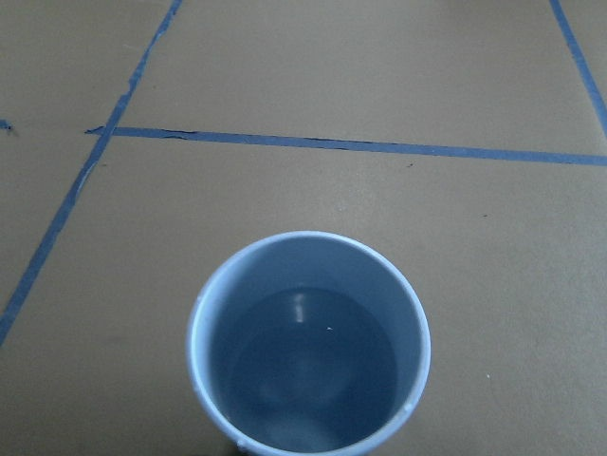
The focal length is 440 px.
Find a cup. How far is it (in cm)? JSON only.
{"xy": [304, 374], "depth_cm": 22.8}
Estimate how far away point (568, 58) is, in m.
0.401
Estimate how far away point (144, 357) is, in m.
0.247
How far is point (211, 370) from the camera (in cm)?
16.8
